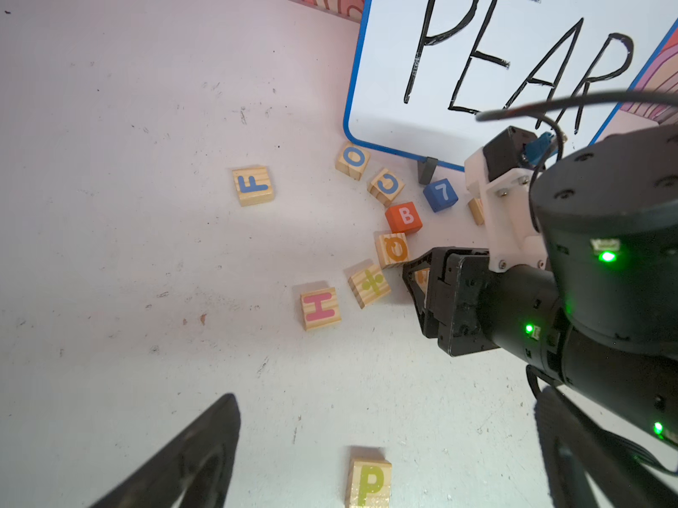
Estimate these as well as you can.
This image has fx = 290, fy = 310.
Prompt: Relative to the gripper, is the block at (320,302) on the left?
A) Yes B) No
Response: A)

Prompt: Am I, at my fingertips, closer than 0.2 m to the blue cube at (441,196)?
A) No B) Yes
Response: A)

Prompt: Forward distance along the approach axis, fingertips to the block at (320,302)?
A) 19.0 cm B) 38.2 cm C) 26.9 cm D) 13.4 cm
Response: D)

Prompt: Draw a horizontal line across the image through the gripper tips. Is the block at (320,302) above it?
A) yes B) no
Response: A)

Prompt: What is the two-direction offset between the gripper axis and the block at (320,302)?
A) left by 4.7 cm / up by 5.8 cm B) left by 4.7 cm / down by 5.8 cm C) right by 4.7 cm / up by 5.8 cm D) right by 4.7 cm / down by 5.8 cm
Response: B)

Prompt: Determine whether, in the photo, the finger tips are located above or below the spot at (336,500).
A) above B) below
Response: A)

